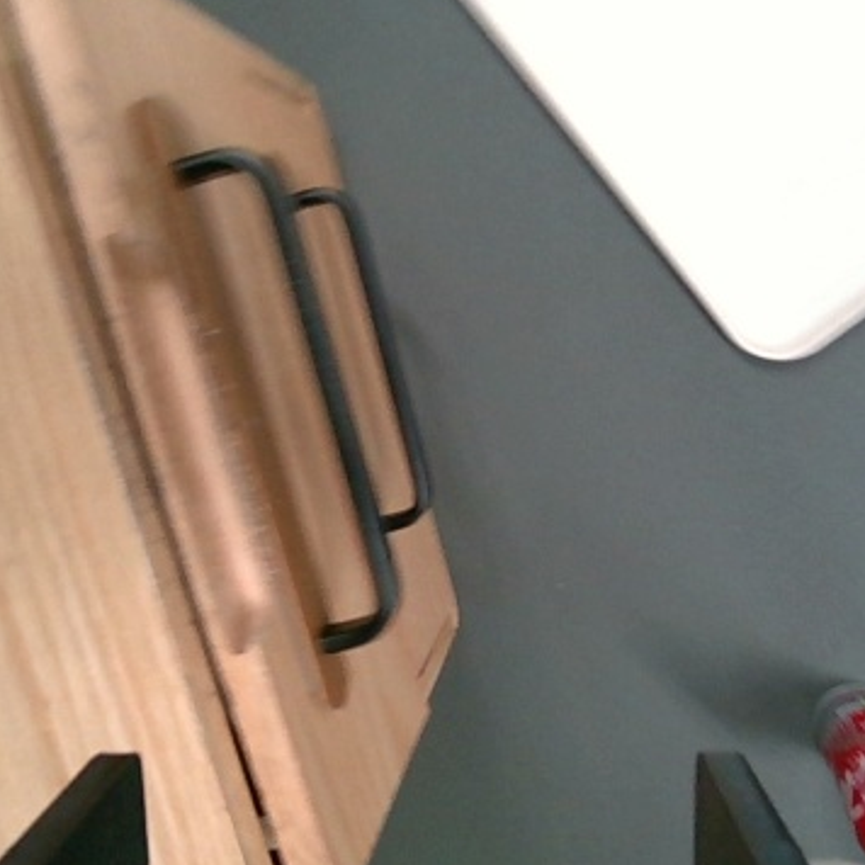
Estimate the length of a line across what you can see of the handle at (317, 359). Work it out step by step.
True size ≈ 16.8 cm
Opposite edges: (252, 151), (395, 607)
Size in pixels = √((395 − 252)² + (607 − 151)²) = 478 px
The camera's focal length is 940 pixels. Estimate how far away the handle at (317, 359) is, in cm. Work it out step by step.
Depth = focal length × true size / size in pixels = 940 × 16.8 / 478 = 33.0 cm
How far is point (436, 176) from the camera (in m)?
0.559
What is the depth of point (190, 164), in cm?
31.3
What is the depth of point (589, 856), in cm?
63.1
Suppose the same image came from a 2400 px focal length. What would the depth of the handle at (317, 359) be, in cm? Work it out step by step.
Depth = focal length × true size / size in pixels = 2400 × 16.8 / 478 = 84.4 cm
